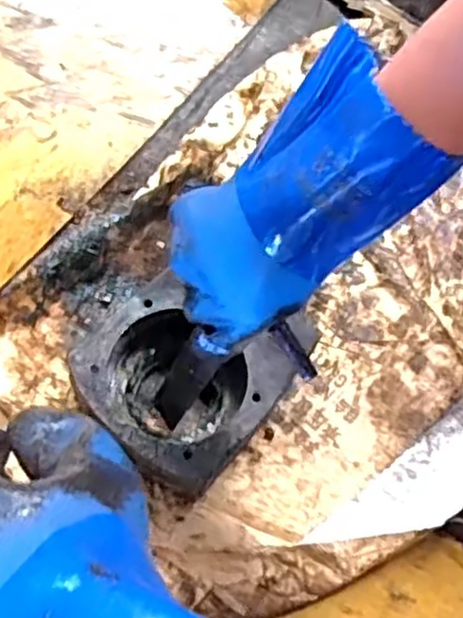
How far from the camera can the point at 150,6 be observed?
84.1cm

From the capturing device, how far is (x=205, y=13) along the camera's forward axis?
2.742 ft

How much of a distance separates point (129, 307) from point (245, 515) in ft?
0.675

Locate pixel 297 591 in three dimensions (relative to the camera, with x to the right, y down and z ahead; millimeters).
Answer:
(56, 236, 622)

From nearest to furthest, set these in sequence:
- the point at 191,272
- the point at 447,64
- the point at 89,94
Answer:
the point at 447,64
the point at 191,272
the point at 89,94

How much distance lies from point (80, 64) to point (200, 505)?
1.657ft

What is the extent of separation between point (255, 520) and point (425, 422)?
18.4cm

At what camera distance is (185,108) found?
2.613 feet

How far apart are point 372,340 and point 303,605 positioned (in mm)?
246

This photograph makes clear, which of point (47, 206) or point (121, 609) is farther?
point (47, 206)

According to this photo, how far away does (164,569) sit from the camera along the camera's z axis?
621 millimetres

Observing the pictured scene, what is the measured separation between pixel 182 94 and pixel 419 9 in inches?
11.55

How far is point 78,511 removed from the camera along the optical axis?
0.218m

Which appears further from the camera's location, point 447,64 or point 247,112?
point 247,112

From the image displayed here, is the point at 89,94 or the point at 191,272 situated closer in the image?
the point at 191,272

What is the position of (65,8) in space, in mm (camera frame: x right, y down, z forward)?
(-198, -360, 837)

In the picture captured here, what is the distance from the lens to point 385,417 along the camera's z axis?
0.680 m

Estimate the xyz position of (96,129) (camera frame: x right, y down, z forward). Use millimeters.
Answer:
(-149, -199, 785)

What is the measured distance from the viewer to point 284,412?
2.239 ft

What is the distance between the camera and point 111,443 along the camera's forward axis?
0.866 feet

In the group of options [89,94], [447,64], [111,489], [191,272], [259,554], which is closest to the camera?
[111,489]

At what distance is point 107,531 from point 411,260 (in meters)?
0.568

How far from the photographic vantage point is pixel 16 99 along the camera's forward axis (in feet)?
2.604
